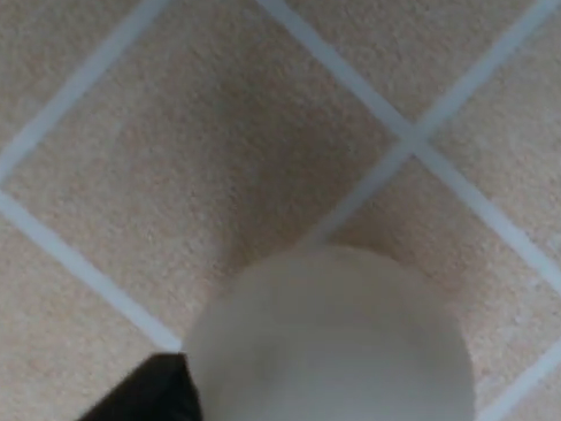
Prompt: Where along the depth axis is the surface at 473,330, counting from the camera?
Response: 15 cm

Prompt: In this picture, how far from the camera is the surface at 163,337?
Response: 16 cm

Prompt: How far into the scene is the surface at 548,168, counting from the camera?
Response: 15 cm

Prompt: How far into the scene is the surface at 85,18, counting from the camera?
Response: 15 cm

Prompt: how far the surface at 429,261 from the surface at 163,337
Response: 4 cm

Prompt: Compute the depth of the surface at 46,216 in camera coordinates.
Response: 15 cm

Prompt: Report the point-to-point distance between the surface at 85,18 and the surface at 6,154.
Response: 2 cm

